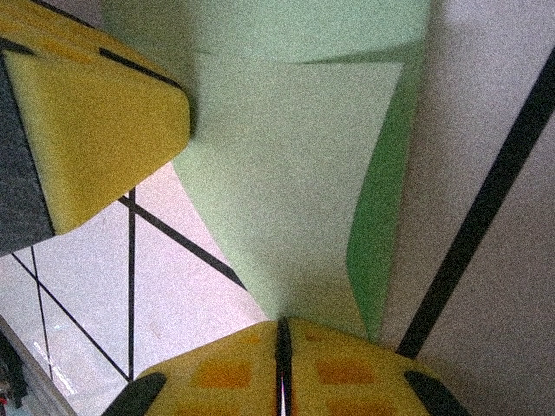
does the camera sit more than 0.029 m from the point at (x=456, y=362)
yes
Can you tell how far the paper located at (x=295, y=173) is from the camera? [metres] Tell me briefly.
It's 0.079 m away.
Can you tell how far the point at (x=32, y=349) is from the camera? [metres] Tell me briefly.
Around 0.269 m.
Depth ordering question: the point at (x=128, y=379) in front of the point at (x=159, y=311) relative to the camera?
no
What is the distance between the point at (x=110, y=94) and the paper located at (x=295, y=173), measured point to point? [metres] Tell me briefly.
Estimated: 0.042 m.
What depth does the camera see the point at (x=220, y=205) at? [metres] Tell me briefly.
I'd estimate 0.096 m.
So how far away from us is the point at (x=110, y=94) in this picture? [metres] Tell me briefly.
The point at (x=110, y=94) sits about 0.068 m away.
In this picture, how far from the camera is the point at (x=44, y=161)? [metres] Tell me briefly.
The depth is 0.063 m.
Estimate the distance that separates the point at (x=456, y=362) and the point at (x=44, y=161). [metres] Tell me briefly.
Straight line: 0.089 m.
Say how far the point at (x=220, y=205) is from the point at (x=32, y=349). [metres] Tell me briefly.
Looks like 0.273 m.
